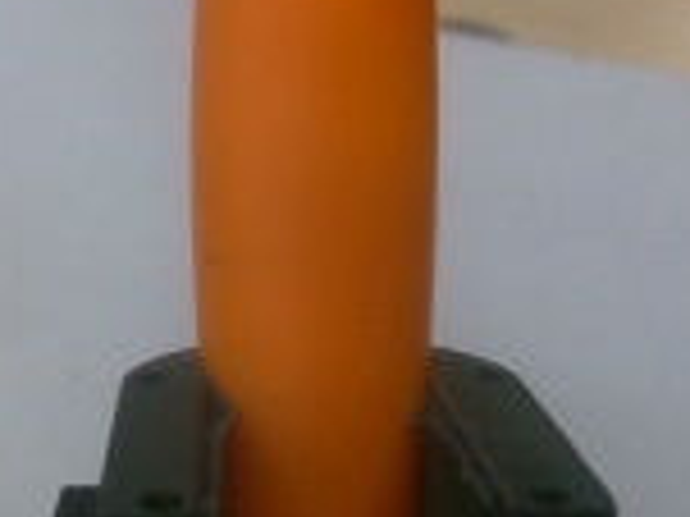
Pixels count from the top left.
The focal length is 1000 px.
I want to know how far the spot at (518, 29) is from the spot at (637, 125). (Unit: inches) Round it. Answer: Straight line: 4 in.
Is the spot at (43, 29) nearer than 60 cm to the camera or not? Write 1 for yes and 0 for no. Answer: 1
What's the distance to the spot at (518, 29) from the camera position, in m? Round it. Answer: The depth is 0.39 m.
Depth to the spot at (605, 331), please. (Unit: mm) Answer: Looks like 250 mm.
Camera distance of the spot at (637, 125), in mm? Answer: Roughly 314 mm.
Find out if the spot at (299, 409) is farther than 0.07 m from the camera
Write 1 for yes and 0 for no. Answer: 1
